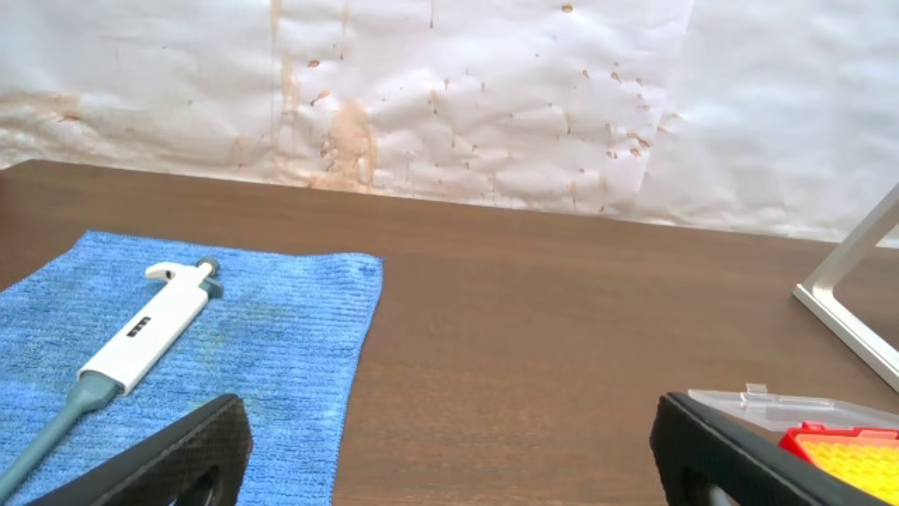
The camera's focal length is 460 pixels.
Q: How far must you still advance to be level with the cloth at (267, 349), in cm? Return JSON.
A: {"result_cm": 19.4}
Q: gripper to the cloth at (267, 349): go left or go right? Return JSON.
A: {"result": "left"}
